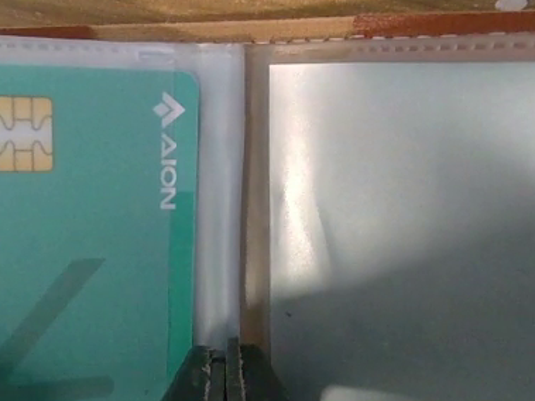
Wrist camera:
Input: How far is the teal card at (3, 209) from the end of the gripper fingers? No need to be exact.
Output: 47 mm.
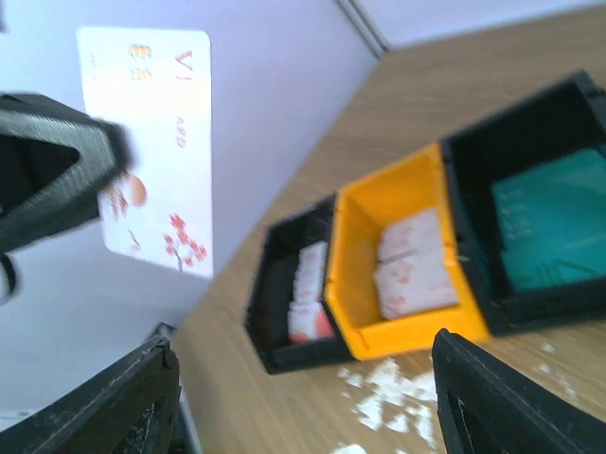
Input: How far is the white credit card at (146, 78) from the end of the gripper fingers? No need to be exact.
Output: 103 mm.
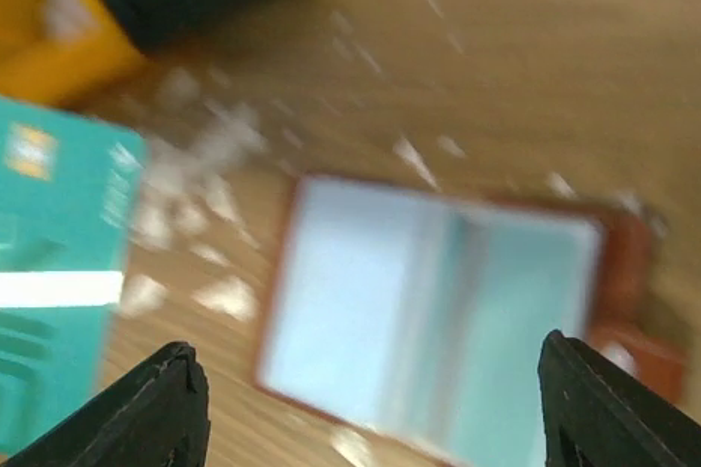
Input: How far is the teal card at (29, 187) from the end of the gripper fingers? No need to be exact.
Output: 94 mm.
